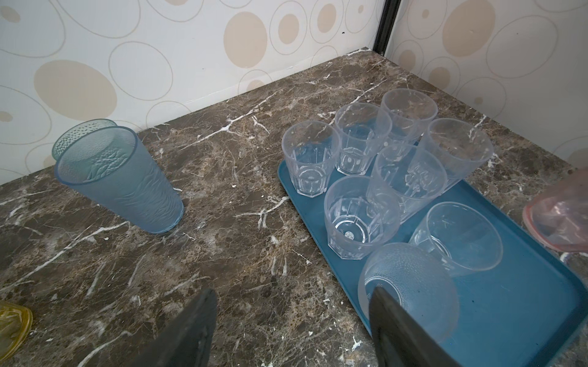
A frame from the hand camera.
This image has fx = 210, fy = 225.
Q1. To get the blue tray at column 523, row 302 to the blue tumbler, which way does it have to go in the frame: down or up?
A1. Up

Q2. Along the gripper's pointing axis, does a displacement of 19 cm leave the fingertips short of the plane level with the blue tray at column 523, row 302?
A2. No

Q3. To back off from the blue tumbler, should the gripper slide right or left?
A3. Right

